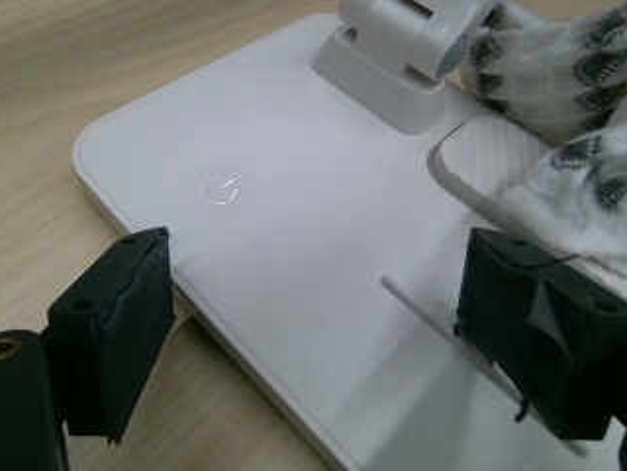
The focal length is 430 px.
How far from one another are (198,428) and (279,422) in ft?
0.060

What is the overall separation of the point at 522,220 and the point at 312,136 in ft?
0.221

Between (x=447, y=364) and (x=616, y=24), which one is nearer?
(x=447, y=364)

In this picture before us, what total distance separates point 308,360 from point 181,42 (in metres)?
0.139

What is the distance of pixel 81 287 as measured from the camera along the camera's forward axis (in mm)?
65

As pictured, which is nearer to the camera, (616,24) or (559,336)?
(559,336)

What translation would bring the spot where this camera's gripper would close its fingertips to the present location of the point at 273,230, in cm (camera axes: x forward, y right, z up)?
(-0.4, -1.1, 0.9)

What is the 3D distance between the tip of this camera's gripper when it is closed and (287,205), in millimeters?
18

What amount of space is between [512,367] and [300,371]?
0.151 ft

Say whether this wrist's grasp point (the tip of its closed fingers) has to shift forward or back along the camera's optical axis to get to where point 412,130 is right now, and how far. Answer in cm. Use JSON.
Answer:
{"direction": "forward", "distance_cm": 3.5}

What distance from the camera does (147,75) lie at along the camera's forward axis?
6.16 inches

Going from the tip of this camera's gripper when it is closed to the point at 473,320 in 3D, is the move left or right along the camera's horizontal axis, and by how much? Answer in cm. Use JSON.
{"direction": "right", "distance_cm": 3.4}

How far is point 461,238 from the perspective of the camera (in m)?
0.119

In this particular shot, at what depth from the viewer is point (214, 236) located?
104mm

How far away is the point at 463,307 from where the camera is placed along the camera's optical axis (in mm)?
99

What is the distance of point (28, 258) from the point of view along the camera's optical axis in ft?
0.354

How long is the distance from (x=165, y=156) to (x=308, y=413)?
0.078 metres

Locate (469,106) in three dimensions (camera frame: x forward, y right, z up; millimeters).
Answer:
(160, 56, 47)

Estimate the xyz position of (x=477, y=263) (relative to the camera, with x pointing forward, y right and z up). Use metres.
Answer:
(0.093, 0.034, -0.006)

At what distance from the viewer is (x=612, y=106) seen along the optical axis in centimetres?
13.7

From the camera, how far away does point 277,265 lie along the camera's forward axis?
0.117m

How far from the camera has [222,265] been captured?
0.099 metres

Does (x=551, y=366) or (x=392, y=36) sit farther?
(x=392, y=36)

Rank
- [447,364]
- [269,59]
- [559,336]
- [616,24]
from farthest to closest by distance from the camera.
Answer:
[269,59], [616,24], [447,364], [559,336]

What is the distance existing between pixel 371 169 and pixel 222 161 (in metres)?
0.045

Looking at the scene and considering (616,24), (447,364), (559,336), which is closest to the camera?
(559,336)

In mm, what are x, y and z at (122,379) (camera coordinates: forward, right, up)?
(66, -31, -23)
